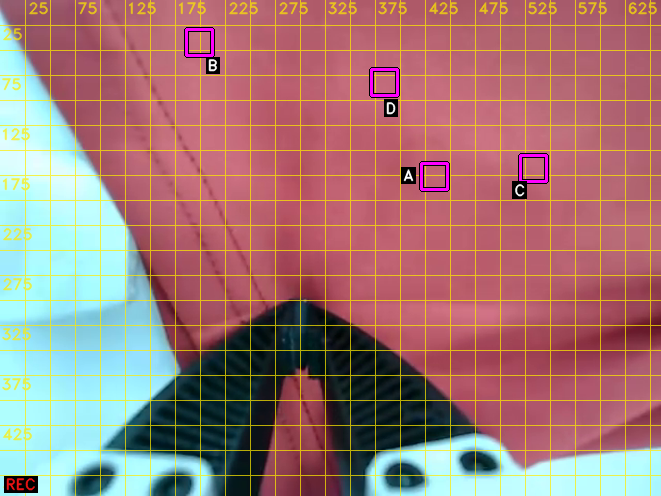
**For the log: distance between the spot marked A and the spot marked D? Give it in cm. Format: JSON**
{"value_cm": 2.6}

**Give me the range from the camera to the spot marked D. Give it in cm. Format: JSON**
{"value_cm": 11.3}

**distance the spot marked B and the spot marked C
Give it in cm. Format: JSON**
{"value_cm": 8.7}

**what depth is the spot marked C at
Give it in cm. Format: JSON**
{"value_cm": 12.0}

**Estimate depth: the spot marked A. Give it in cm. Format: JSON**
{"value_cm": 12.0}

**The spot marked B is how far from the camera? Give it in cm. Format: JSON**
{"value_cm": 10.5}

